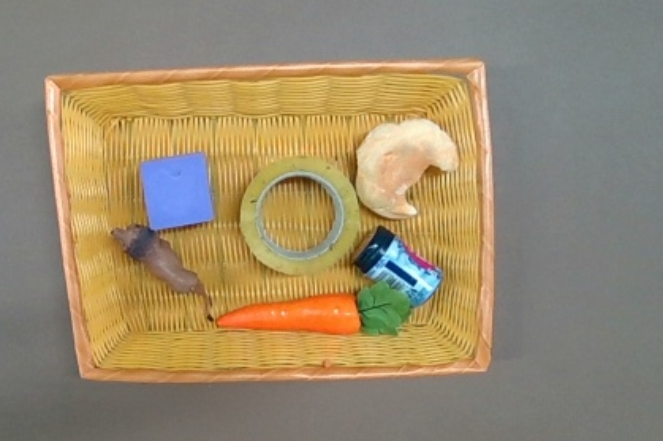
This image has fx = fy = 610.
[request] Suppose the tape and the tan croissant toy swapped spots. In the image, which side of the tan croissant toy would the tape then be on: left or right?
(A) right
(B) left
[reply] (A) right
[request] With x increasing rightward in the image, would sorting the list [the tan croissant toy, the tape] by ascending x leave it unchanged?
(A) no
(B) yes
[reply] (A) no
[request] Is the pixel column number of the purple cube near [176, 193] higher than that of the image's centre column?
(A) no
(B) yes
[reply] (A) no
